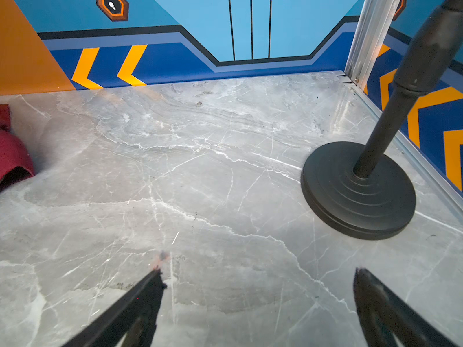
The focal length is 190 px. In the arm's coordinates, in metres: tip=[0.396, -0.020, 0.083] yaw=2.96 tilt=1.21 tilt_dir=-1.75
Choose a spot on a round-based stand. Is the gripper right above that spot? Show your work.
Round-based stand: at (367, 207)
Spot straight below the gripper: (259, 309)
Gap right in the picture ≈ 0.102 m
Gap up in the picture ≈ 0.075 m
Picture right, in the arm's axes = (cos(yaw), sin(yaw)) = (cos(2.96), sin(2.96)) = (-0.984, 0.181)
Picture up, in the arm's axes = (-sin(yaw), cos(yaw)) = (-0.181, -0.984)
Move = gap right × picture right + gap up × picture up = 0.102 × (-0.984, 0.181) + 0.075 × (-0.181, -0.984) = (-0.114, -0.055) m
Target = tip + move = (0.396, -0.020) + (-0.114, -0.055) = (0.282, -0.075) m
Length of the move = √((-0.114)² + (-0.055)²) = 0.127 m
Lined up (within 0.02 m)? 0.127 ≥ 0.02, so no
